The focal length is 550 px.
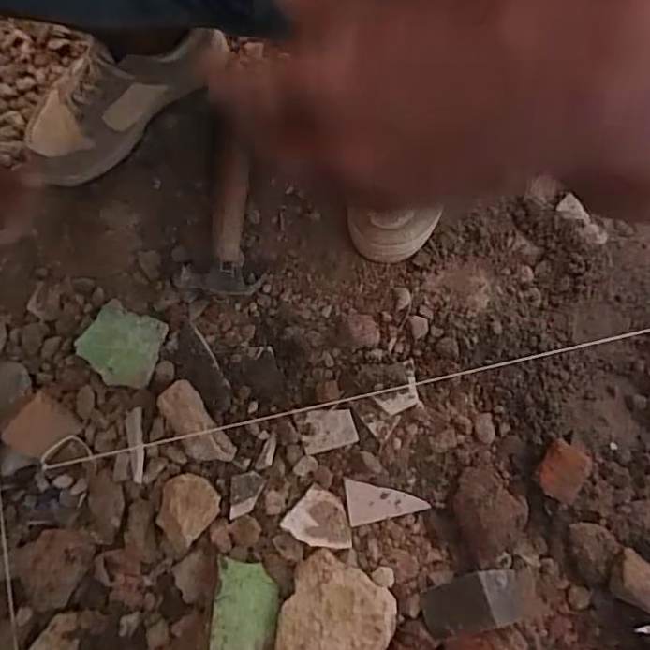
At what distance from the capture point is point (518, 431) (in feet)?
1.899

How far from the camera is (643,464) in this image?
0.588m

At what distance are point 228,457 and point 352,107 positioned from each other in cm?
43.6

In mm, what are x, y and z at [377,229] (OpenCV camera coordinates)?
(56, -101, 584)

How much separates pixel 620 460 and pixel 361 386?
0.288m

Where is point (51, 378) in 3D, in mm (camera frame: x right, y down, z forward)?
(-294, 58, 590)

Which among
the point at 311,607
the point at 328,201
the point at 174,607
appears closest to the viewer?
the point at 311,607

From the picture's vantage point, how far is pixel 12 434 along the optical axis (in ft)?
1.769

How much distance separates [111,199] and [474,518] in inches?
20.48

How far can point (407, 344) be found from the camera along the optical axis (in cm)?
58.7

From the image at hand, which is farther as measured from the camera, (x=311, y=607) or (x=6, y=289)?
(x=6, y=289)

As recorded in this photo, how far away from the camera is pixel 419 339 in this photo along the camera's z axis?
0.590m

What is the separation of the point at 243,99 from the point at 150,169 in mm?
134

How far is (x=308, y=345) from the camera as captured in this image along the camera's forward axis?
58.9 cm

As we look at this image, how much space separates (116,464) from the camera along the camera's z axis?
0.546 meters

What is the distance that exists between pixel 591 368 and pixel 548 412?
0.074 meters

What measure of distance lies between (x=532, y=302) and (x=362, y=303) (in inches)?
7.56

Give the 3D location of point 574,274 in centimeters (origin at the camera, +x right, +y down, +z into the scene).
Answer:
(28.1, -5.6, 61.9)

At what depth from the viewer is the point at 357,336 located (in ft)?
1.873

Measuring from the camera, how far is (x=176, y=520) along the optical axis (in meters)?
0.519

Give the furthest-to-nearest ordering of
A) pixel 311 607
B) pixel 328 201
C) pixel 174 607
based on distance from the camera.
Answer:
pixel 328 201, pixel 174 607, pixel 311 607

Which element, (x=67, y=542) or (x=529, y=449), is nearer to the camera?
(x=67, y=542)
